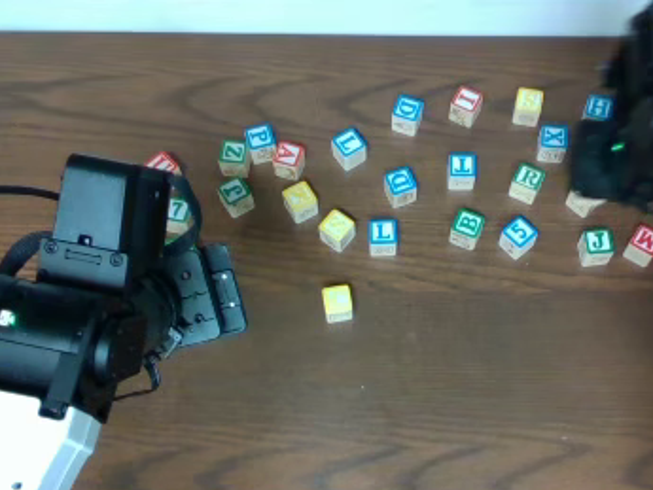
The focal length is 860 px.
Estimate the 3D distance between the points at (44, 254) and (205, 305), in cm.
14.3
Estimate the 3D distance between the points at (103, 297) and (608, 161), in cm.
49.3
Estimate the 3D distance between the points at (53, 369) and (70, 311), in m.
0.03
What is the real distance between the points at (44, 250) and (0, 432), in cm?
11.7
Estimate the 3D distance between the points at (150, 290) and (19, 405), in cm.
15.4
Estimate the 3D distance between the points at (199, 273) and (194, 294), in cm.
1.5
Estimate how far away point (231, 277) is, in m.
0.62
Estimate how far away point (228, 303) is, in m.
0.63
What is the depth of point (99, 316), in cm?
43.2
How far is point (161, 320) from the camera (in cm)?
55.4
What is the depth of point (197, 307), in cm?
60.6
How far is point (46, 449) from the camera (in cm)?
41.2
